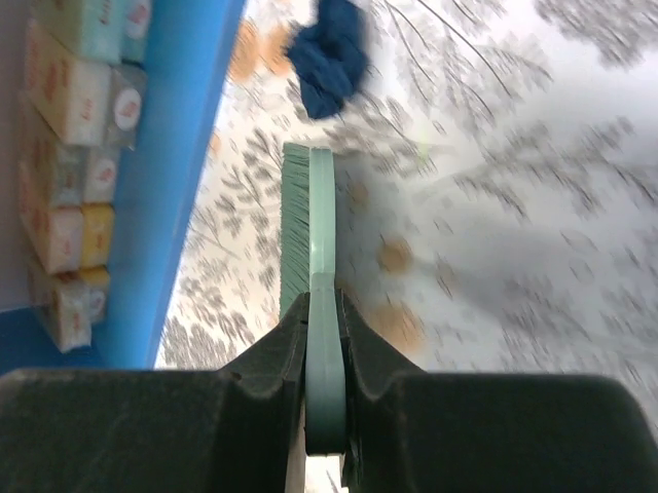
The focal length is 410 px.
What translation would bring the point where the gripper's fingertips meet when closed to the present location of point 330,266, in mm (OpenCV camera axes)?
(2, -13, 0)

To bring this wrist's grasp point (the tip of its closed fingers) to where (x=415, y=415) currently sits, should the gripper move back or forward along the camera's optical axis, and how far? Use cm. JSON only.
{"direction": "back", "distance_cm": 11.4}

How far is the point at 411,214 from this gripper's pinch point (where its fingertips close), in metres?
0.075

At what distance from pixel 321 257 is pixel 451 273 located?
7.2 cm

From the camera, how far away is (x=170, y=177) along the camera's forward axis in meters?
0.327

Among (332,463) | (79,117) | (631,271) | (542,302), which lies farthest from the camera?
(79,117)

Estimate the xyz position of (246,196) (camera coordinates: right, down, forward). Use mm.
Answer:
(-58, -38, 281)

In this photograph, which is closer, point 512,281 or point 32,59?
point 512,281

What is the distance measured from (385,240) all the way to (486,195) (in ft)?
0.187

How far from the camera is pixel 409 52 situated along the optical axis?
0.189 m

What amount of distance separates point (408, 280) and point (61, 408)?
0.183 meters

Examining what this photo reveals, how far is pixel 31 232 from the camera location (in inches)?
16.20

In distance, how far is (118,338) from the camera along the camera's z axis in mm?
438

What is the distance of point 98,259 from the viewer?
420mm

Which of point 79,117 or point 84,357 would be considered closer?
point 79,117

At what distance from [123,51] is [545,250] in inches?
12.60

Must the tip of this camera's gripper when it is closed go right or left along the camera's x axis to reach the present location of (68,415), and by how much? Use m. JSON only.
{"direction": "left", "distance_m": 0.020}

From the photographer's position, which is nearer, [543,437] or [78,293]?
[543,437]

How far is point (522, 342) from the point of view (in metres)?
0.171

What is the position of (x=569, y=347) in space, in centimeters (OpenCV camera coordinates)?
(9.6, 3.9, 16.0)

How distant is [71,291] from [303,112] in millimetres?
303

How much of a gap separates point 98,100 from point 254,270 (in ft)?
0.604

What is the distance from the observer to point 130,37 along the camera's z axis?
30.3cm

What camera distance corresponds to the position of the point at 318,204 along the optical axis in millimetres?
157

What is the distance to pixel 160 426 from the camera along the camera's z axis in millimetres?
32

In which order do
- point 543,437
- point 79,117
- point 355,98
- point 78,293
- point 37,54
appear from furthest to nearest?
1. point 78,293
2. point 37,54
3. point 79,117
4. point 355,98
5. point 543,437

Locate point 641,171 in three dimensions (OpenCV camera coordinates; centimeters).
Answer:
(10.8, -2.8, 13.8)
